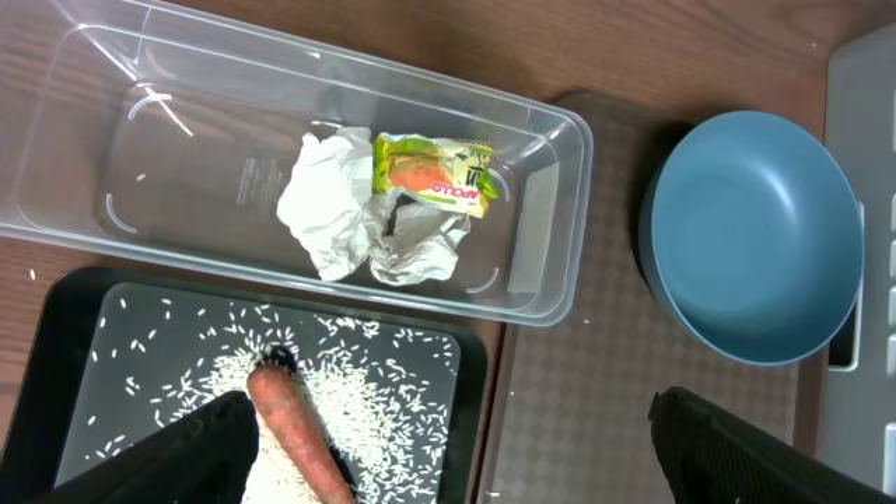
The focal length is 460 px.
Question: Along the approach direction, how far must the gripper still advance to reach the carrot at x=275, y=394? (in m) Reply in plain English.
Answer: The fingertips would draw level with the carrot at x=275, y=394 after a forward move of 0.151m.

Question: left or right of the jaws: the carrot at x=275, y=394
Reply in plain English.
Answer: For alignment with the carrot at x=275, y=394, the direction of travel is left.

Question: Is the gripper going to be short of the black tray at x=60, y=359 even after moving 0.3m in the direction it points?
Answer: No.

Question: Is the gripper more to the left than the black tray is?
Answer: No.

